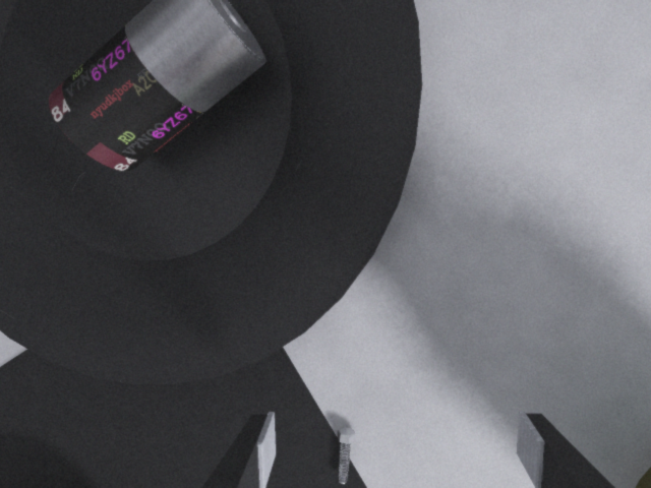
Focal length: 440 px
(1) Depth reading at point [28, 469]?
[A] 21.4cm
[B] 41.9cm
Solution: [A] 21.4cm
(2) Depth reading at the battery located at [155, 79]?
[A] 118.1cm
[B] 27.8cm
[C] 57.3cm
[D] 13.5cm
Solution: [D] 13.5cm
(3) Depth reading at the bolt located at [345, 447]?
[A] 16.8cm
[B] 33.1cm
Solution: [A] 16.8cm
